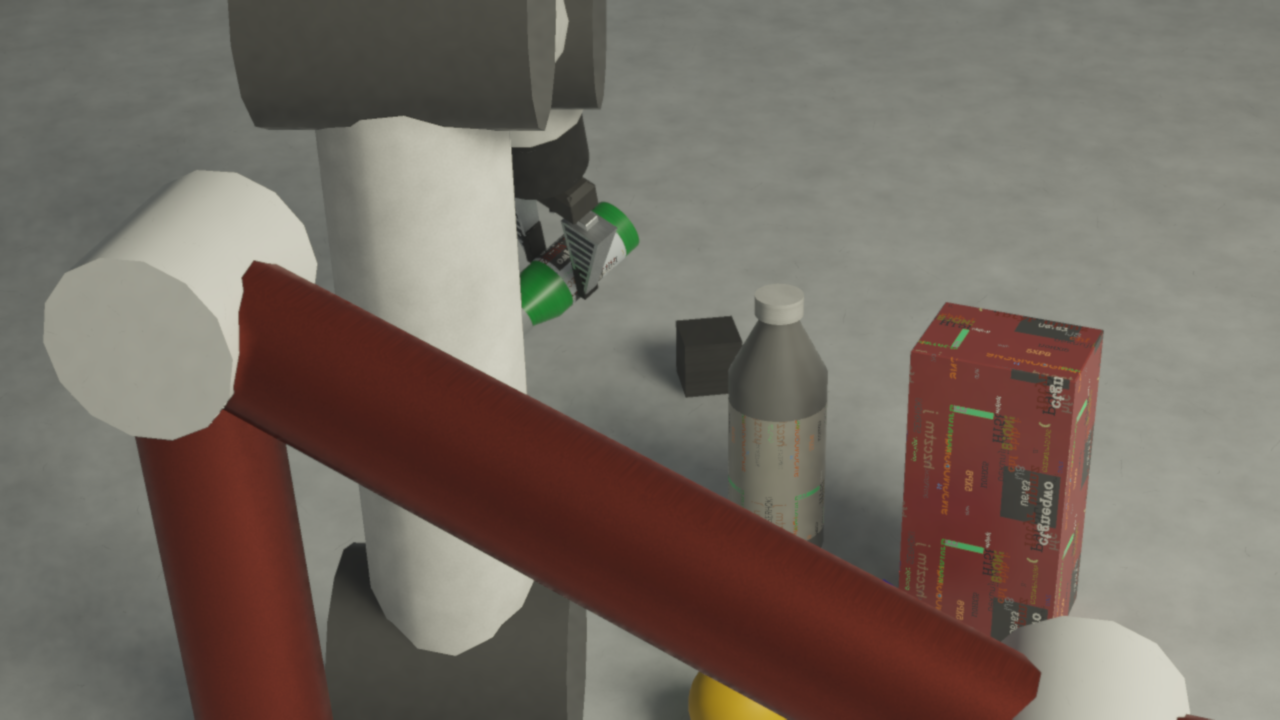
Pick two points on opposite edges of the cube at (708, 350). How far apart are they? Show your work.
True size: about 5.7 cm
Endpoints: (706, 318), (712, 394)
Size in pixels = sqrt((712 - 706)^2 + (394 - 318)^2) = 76 px
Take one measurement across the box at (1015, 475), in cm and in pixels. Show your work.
True size: about 10.7 cm
Endpoints: (905, 464), (1087, 483)
Size in pixels = sqrt((1087 - 905)^2 + (483 - 464)^2) = 183 px
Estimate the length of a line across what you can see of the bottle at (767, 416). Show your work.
True size: about 6.1 cm
Endpoints: (728, 416), (826, 416)
Size in pixels = 826 - 728 = 98 px
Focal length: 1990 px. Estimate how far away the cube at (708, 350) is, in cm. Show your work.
Distance = focal length * true size / size in pixels = 1990 * 5.7 / 76 = 149.2 cm
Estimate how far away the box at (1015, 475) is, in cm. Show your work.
Distance = focal length * true size / size in pixels = 1990 * 10.7 / 183 = 116.4 cm
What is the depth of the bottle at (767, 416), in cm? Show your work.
Distance = focal length * true size / size in pixels = 1990 * 6.1 / 98 = 123.9 cm
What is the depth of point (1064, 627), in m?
0.53
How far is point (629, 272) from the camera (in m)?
1.65
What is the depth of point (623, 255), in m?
1.47
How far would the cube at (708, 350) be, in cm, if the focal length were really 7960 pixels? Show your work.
Distance = focal length * true size / size in pixels = 7960 * 5.7 / 76 = 597.0 cm
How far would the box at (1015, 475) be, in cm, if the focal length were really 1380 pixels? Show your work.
Distance = focal length * true size / size in pixels = 1380 * 10.7 / 183 = 80.7 cm
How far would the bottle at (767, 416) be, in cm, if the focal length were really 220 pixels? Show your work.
Distance = focal length * true size / size in pixels = 220 * 6.1 / 98 = 13.7 cm
